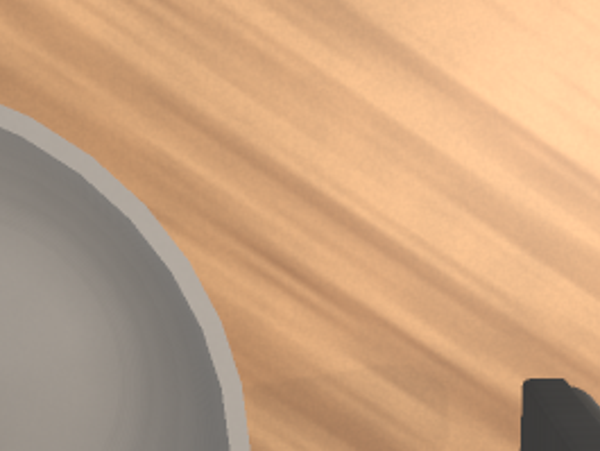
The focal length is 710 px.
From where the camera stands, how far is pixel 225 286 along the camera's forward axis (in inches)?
5.29

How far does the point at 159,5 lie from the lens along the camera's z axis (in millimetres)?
123

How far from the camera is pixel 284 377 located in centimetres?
13.8

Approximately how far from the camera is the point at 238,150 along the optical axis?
129 mm

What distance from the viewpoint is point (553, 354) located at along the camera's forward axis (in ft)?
0.450

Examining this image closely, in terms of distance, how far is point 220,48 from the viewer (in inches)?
4.91

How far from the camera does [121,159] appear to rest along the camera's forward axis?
0.424 feet

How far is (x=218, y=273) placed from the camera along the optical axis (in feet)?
0.439

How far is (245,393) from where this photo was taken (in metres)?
0.139
